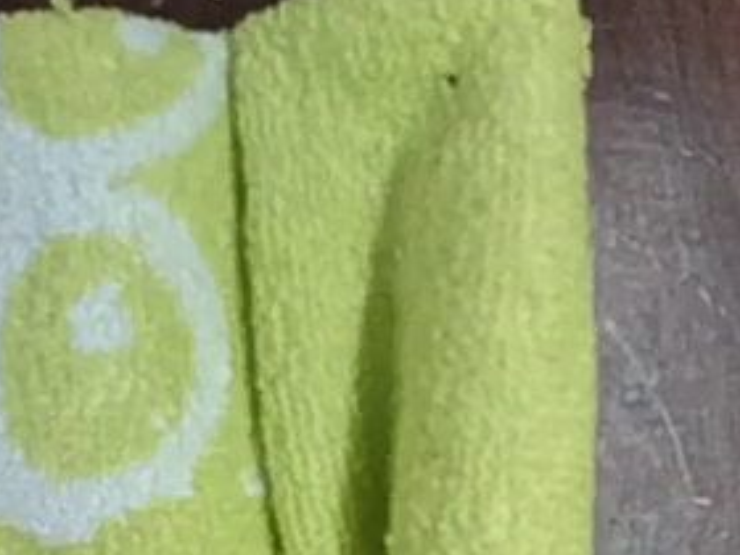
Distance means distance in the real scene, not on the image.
The distance separating the point at [30, 421] and the point at [508, 392] is roughly 5 cm.
From the look of it, the point at [654, 442] is 12 cm from the camera.
The distance from the camera to the point at [30, 421] comes out to 9 cm.
The straight-line distance between the point at [117, 503] and the point at [450, 543] is 3 cm.
The distance between the lens and the point at [117, 503] is 9 cm.
The point at [413, 186] and the point at [654, 442] sit about 5 cm from each other.
Relative to the camera, the point at [450, 543] sits at a depth of 8 cm.
